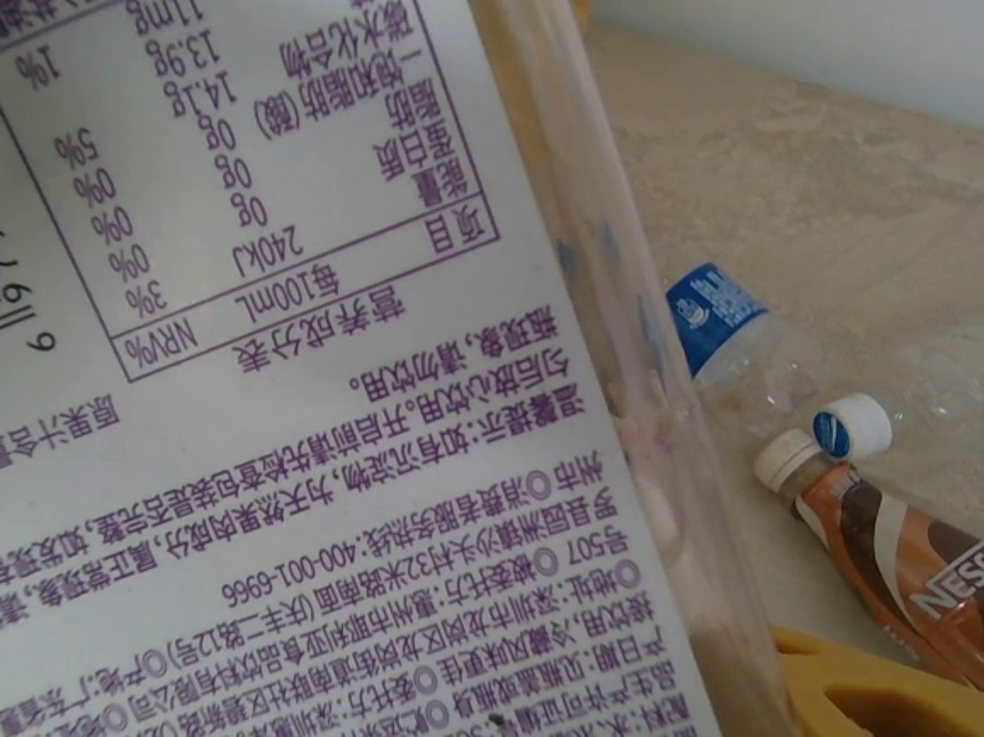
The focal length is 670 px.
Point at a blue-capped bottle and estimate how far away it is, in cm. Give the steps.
Pixel: (712, 315)
Endpoints: (668, 291), (805, 413)
Size in the image = √((805 - 668)² + (413 - 291)²) = 183 px
Real size ≈ 9.2 cm
Distance = focal length × real size / size in the image = 670 × 9.2 / 183 = 33.7 cm
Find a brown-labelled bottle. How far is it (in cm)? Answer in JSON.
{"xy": [891, 552], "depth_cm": 28.9}
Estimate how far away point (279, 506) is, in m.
0.054
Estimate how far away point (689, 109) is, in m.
0.505
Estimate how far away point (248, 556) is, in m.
0.053
